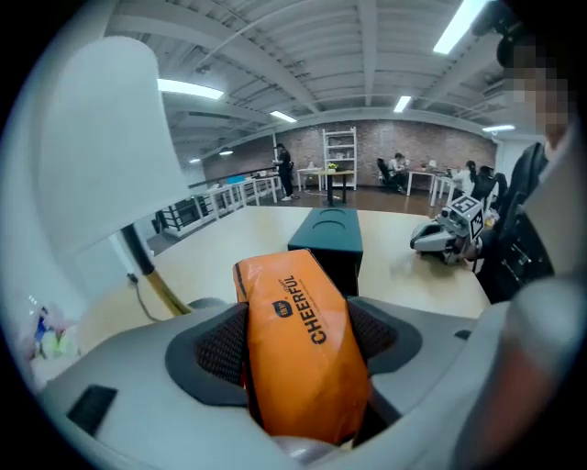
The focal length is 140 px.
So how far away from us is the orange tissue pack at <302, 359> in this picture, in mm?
58 mm.
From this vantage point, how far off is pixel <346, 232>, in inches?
11.5 in.
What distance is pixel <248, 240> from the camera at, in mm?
442 mm.
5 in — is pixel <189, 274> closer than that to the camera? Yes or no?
No.
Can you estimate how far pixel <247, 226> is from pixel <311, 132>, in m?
4.579 m.
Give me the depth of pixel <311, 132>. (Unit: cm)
378.0 cm.
